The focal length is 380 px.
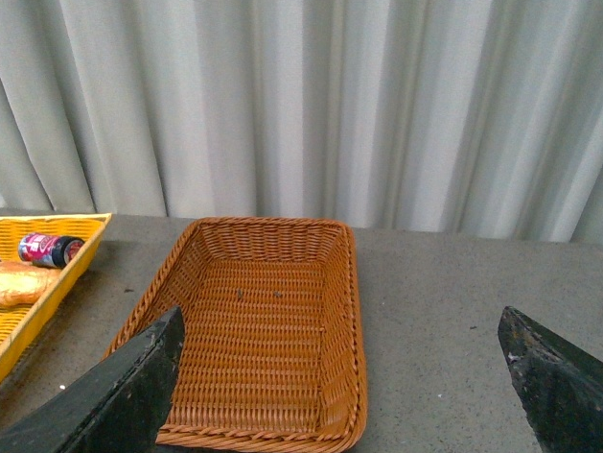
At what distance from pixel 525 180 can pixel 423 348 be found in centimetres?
36.1

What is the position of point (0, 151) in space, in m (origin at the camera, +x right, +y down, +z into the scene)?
(-0.532, -0.133, 0.672)

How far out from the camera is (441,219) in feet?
2.24

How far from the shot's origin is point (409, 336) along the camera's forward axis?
1.531 feet

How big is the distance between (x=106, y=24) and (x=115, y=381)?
627 mm

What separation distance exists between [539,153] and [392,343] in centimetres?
39.9

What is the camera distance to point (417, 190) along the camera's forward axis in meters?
0.68

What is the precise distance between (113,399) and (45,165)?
75.8cm

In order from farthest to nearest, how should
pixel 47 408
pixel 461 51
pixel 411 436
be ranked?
pixel 461 51, pixel 411 436, pixel 47 408

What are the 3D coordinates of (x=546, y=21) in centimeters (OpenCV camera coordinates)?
(34.0, -28.4, 52.6)

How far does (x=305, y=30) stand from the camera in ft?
1.80

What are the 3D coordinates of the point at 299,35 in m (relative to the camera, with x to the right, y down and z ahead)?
(-0.003, -0.276, 0.551)

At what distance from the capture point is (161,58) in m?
0.60

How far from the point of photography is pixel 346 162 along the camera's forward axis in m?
0.68

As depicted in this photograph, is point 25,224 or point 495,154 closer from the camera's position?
point 25,224

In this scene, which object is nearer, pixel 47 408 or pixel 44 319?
pixel 47 408

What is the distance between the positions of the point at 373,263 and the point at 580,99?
0.40 metres

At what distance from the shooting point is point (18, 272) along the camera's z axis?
0.50 meters

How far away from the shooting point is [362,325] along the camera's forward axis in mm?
483

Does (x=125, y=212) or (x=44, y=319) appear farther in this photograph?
(x=125, y=212)

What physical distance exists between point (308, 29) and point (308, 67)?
52 mm

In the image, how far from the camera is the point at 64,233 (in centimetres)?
58.9

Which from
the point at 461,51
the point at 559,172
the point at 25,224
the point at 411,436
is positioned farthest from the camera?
the point at 559,172
